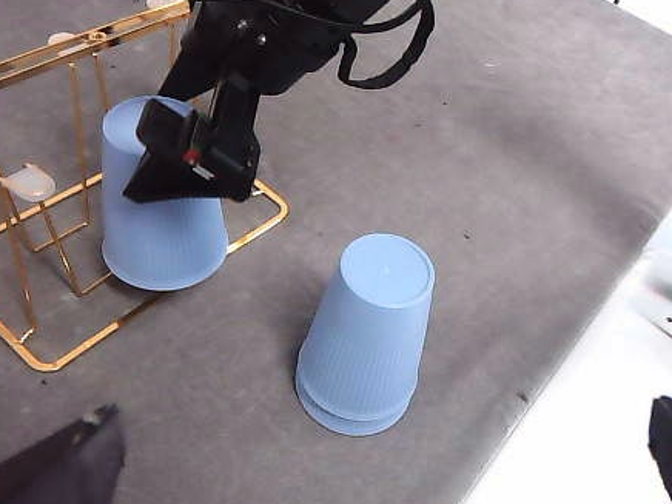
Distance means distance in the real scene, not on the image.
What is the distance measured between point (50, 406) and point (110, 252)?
10.5cm

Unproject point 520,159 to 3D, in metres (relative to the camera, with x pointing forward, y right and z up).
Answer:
(0.699, 0.187, 0.094)

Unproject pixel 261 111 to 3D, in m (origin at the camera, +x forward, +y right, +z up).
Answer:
(0.690, -0.072, 0.137)

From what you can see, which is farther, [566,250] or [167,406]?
[566,250]

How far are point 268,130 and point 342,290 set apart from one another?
31.2cm

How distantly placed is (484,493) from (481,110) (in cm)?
42.8

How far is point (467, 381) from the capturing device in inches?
20.30

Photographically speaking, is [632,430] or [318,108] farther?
[318,108]

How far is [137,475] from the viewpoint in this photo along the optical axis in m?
0.441

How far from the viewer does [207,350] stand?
505 millimetres

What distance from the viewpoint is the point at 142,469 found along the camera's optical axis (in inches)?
17.50

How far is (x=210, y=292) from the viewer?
1.769ft

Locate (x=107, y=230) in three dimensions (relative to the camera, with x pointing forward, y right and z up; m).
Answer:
(0.466, -0.147, 0.014)

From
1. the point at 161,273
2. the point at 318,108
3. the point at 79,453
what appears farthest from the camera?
the point at 318,108

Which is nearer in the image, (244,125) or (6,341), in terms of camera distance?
(244,125)

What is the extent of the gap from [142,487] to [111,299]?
0.479ft

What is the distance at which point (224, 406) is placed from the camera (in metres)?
0.478

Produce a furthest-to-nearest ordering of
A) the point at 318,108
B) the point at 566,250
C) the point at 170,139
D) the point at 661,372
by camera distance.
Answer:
the point at 318,108
the point at 566,250
the point at 661,372
the point at 170,139

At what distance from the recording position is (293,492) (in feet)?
1.461

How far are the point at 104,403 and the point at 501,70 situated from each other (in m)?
0.570

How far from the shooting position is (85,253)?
1.790 ft

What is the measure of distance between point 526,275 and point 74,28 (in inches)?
20.12

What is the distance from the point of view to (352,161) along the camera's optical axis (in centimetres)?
66.1
